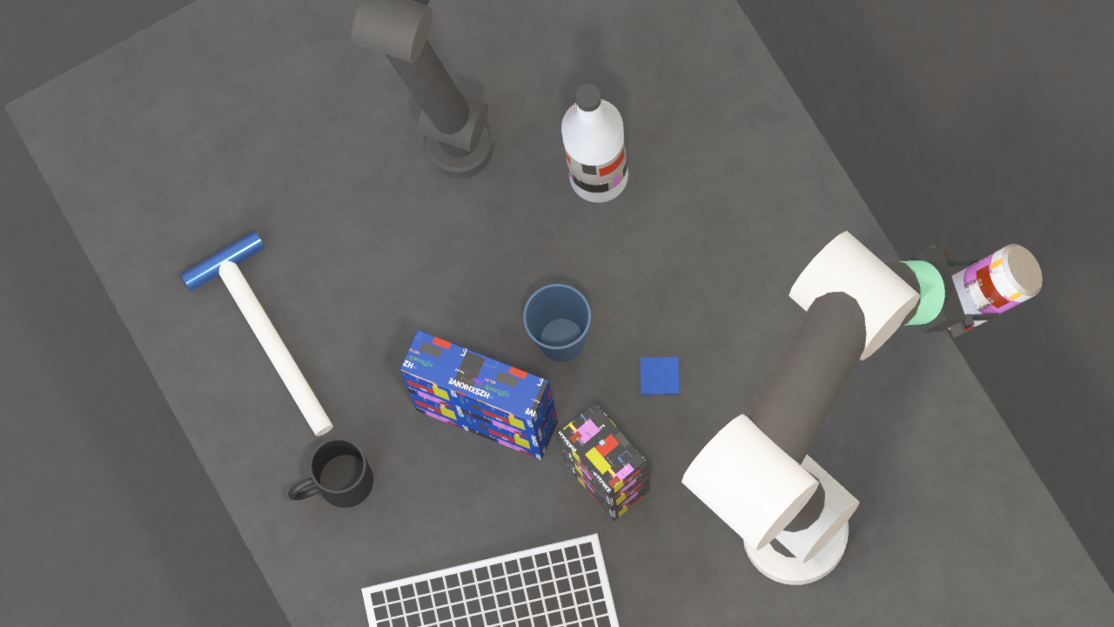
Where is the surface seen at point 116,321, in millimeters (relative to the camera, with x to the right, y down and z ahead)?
(-669, 13, 4781)

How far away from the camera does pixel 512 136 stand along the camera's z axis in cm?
407.7

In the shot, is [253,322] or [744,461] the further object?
[253,322]

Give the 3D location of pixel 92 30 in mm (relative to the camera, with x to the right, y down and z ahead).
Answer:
(-724, -441, 4912)

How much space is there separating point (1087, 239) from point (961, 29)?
383mm

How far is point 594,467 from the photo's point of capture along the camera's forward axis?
3.778 meters

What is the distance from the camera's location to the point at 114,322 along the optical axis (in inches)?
188.23

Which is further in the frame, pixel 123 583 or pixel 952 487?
pixel 123 583

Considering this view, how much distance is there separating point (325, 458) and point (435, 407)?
0.516 feet

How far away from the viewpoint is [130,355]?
15.634 ft

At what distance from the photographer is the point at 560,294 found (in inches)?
154.74

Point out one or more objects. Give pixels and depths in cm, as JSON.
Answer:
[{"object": "bottle", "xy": [594, 146], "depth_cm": 385.4}, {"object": "box", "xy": [479, 394], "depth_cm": 377.5}]

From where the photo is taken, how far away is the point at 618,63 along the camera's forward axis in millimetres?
4097

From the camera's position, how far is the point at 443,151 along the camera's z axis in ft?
13.254

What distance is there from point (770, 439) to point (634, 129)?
819mm

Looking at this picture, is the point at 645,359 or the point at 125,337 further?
the point at 125,337

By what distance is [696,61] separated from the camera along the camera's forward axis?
4091mm

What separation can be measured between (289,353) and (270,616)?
0.760 m
